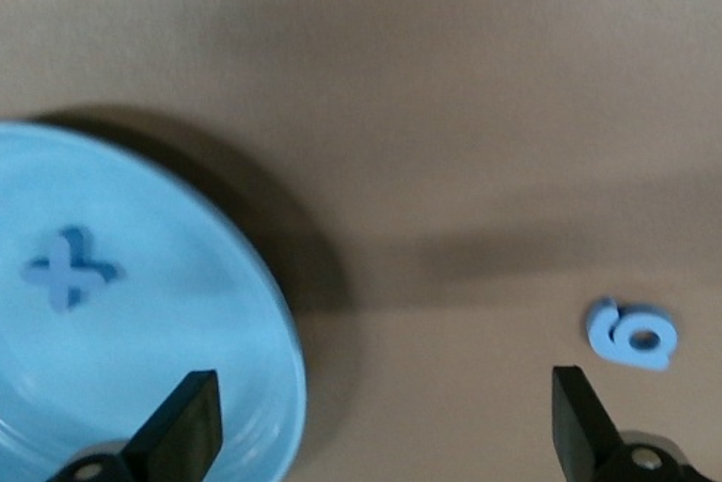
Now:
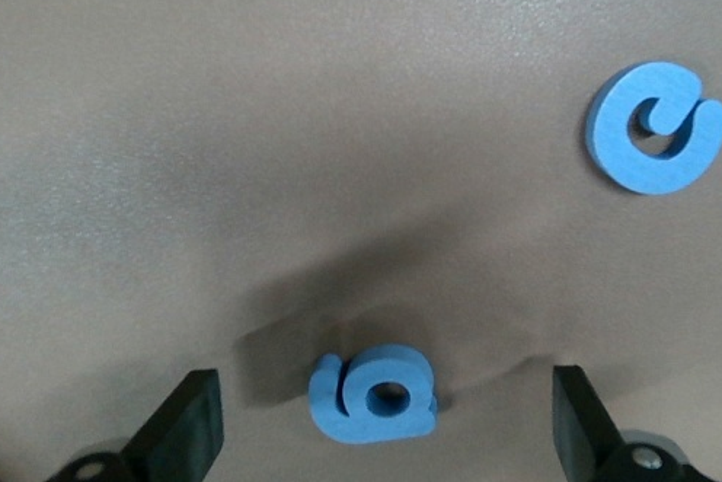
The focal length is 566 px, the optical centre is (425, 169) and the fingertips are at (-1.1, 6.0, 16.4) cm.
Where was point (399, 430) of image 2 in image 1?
[642, 361]
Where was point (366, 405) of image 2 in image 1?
[628, 341]
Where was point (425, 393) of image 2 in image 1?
[667, 342]
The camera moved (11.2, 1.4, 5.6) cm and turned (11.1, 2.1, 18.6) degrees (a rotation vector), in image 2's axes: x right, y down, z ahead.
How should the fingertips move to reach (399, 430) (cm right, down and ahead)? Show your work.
Match in image 1: (642, 361)
Lens distortion: small
Without the rotation = (642, 361) rotated by (-11.1, -2.1, -18.6) degrees = (705, 403)
Disparity in x = 705 − 399 = 306 px
Pixels from centre = 705 − 425 = 280 px
Depth = (focal length × move right − pixels from centre × move ahead) ÷ disparity = (566 × 11.2 − 280 × 5.6) ÷ 306 = (6339.2 − 1568) ÷ 306 = 4771.2 ÷ 306 = 15.6 cm
Right of the camera = (x − centre x) × depth ÷ focal length = (399 − 425) × 15.6 ÷ 566 = -0.7 cm
Down from the camera = (y − centre y) × depth ÷ focal length = (430 − 169) × 15.6 ÷ 566 = 7.2 cm
Offset = (right, down, depth) − fingertips = (-0.7, 7.2, 15.6) − (-1.1, 6.0, 16.4) = (0.4, 1.2, -0.8) cm
Between the fingers? maybe
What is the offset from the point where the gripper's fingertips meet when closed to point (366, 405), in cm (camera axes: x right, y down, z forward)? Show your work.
Match in image 1: (628, 341)
Lens distortion: small
Without the rotation = (628, 341) rotated by (-11.1, -2.1, -18.6) degrees = (683, 387)
Disparity in x = 683 − 366 = 317 px
Pixels from centre = 683 − 425 = 258 px
Depth = (focal length × move right − pixels from centre × move ahead) ÷ disparity = (566 × 11.2 − 258 × 5.6) ÷ 317 = (6339.2 − 1444.8) ÷ 317 = 4894.4 ÷ 317 = 15.4 cm
Right of the camera = (x − centre x) × depth ÷ focal length = (366 − 425) × 15.4 ÷ 566 = -1.6 cm
Down from the camera = (y − centre y) × depth ÷ focal length = (405 − 169) × 15.4 ÷ 566 = 6.4 cm
Offset = (right, down, depth) − fingertips = (-1.6, 6.4, 15.4) − (-1.1, 6.0, 16.4) = (-0.5, 0.4, -1.0) cm
Between the fingers? yes
